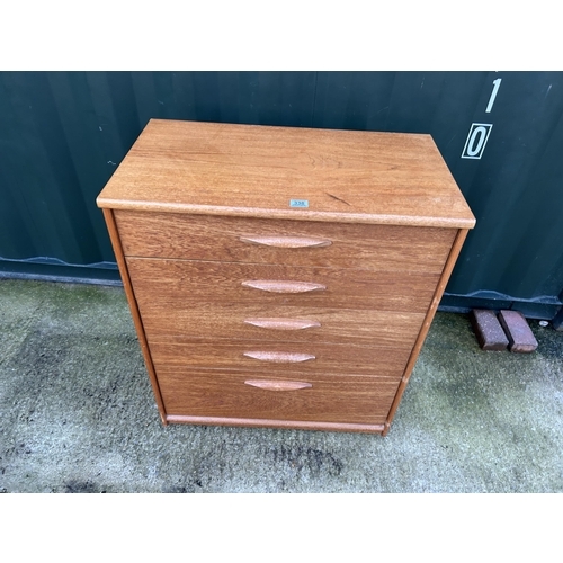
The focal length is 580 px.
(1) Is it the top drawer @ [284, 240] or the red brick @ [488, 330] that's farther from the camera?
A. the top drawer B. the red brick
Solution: B. the red brick
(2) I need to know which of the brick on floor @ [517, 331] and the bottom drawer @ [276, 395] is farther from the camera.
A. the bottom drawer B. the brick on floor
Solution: B. the brick on floor
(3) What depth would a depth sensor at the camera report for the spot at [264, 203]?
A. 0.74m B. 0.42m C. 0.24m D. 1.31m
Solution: D. 1.31m
